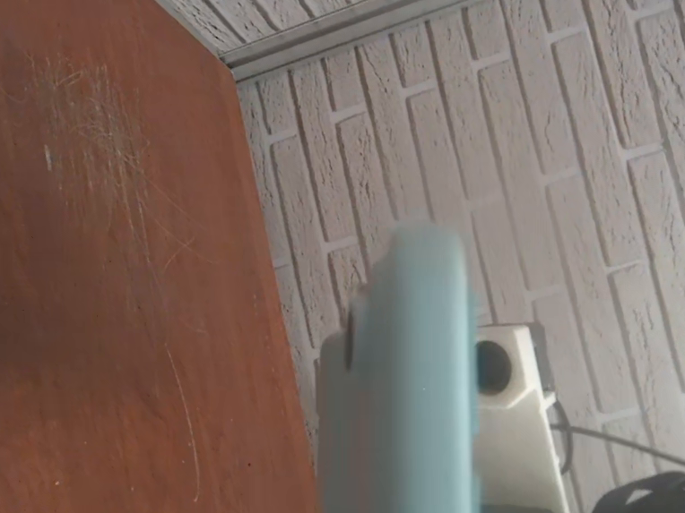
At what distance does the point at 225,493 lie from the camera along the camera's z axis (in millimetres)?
491

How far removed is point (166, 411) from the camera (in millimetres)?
447

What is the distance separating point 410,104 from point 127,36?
1.096 ft

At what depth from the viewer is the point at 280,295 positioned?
2.476 ft

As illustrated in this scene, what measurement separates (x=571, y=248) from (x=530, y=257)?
0.156 ft

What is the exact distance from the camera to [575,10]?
2.317 ft

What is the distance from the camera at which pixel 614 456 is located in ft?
2.080

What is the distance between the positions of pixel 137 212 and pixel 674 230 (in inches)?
21.75

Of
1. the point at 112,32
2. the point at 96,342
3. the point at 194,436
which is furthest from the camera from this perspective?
the point at 112,32

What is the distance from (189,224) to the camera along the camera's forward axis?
1.818ft

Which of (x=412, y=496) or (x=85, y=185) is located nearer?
(x=412, y=496)

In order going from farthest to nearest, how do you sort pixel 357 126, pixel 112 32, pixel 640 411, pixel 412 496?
pixel 357 126, pixel 640 411, pixel 112 32, pixel 412 496

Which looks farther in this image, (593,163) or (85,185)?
(593,163)

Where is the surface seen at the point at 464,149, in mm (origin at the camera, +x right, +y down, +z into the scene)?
(150, -116, 726)

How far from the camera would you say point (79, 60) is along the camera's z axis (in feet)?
1.531

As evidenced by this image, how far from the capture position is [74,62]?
0.461 metres

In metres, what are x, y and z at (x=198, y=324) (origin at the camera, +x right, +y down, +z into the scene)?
(-0.118, 0.057, 0.521)

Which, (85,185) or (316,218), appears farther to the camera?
(316,218)

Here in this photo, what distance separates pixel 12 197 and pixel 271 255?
41.7 centimetres

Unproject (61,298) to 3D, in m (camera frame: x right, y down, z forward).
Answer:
(-0.166, 0.026, 0.381)

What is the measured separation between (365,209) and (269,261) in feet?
0.443

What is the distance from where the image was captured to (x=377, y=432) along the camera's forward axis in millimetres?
69

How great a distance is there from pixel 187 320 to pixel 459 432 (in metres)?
0.462
